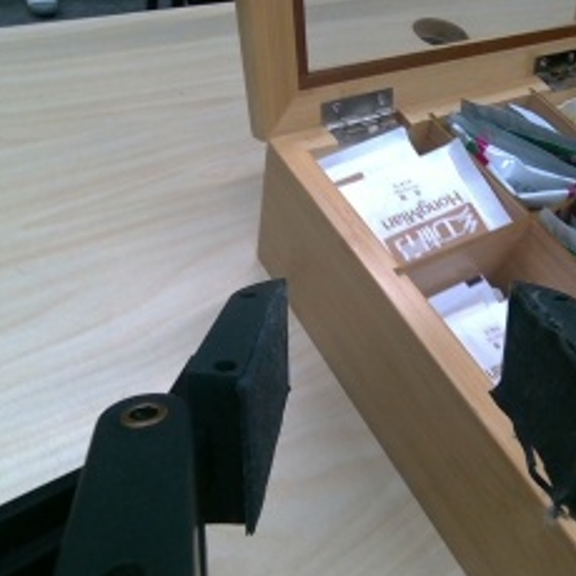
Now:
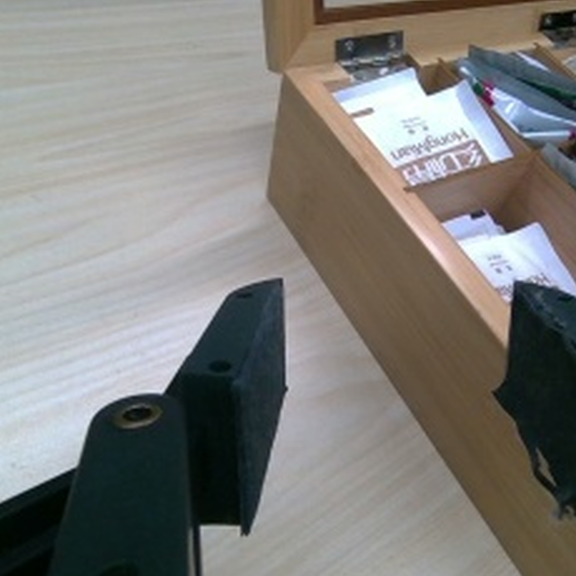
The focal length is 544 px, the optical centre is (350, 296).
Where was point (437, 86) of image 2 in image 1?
[429, 144]
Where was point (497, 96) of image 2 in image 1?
[491, 152]
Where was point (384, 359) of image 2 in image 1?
[381, 434]
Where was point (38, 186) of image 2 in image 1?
[22, 257]
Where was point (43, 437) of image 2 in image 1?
hidden
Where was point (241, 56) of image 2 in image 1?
[230, 101]
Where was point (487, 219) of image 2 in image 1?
[484, 285]
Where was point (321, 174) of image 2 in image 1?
[310, 245]
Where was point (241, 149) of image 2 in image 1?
[231, 204]
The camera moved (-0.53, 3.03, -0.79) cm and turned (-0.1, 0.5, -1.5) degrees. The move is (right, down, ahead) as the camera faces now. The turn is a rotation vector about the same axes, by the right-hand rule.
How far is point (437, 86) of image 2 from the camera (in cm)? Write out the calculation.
Match in image 1: (429, 144)
Lens distortion: small
With the camera's turn undone = (429, 144) rotated by (0.1, -0.5, 1.5) degrees = (428, 145)
Parallax in y = 145 - 86 = 59 px
Pixels from centre = 145 - 296 = -151 px
Depth = (focal length × move down - pixels from centre × move ahead) / parallax = (544 × 3.03 - (-151) × (-0.79)) / 59 = (1648.32 - 119.29) / 59 = 1529.03 / 59 = 25.9 cm
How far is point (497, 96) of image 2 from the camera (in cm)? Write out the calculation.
Match in image 1: (491, 152)
Lens distortion: small
With the camera's turn undone = (491, 152) rotated by (0.1, -0.5, 1.5) degrees = (490, 155)
Parallax in y = 155 - 96 = 59 px
Pixels from centre = 155 - 296 = -141 px
Depth = (focal length × move down - pixels from centre × move ahead) / parallax = (544 × 3.03 - (-141) × (-0.79)) / 59 = (1648.32 - 111.39) / 59 = 1536.93 / 59 = 26.0 cm
